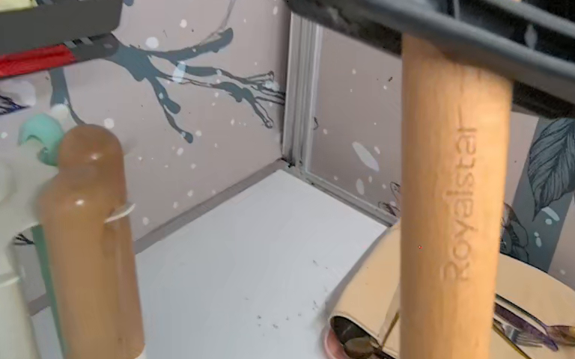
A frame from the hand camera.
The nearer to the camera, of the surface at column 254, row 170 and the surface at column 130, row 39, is the surface at column 130, row 39.
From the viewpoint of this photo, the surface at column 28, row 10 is 413 millimetres away.
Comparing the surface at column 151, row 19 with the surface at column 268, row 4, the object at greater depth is the surface at column 268, row 4.
